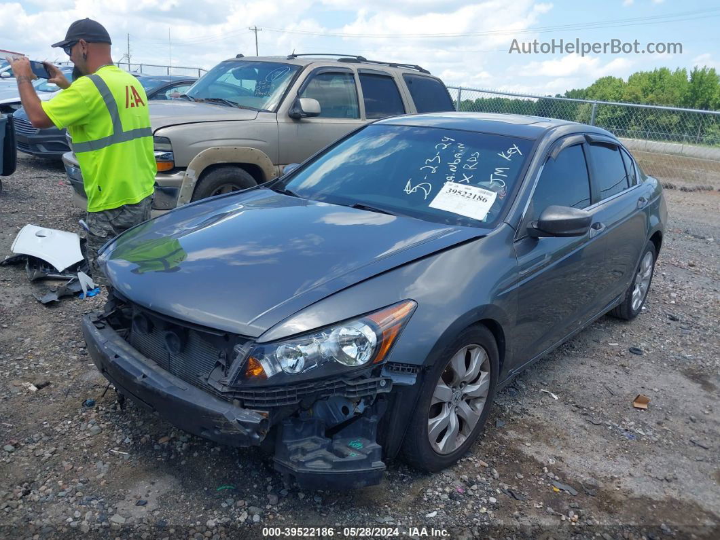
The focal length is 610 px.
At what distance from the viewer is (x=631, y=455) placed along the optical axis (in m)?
3.37

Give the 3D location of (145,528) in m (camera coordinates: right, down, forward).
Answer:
(-0.88, 1.06, 2.52)

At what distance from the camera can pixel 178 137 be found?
557 cm

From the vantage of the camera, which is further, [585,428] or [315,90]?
[315,90]

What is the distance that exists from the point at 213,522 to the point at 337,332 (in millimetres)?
973

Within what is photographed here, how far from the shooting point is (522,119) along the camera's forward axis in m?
4.11

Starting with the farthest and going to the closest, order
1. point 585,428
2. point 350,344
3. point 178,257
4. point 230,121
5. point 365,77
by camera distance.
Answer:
point 365,77 → point 230,121 → point 585,428 → point 178,257 → point 350,344

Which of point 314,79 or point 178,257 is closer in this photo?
point 178,257

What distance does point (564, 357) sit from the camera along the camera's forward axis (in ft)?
15.0

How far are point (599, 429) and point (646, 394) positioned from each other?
715 millimetres

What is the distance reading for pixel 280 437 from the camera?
97.3 inches

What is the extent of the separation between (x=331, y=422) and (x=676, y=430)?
237cm

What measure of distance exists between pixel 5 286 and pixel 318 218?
310 centimetres

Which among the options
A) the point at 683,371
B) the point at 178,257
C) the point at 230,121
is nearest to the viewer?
the point at 178,257

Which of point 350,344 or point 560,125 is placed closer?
point 350,344

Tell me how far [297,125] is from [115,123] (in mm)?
2720

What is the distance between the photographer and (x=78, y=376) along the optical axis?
12.0 ft

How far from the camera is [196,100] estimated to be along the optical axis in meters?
6.82

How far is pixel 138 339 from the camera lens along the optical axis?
2.90m

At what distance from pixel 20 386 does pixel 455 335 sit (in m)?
2.55

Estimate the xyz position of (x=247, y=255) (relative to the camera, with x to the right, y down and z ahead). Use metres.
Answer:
(-0.53, -0.07, 2.89)

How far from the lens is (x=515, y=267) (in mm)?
3172

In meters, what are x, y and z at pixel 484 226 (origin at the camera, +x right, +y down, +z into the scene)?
(0.66, -0.23, 3.22)
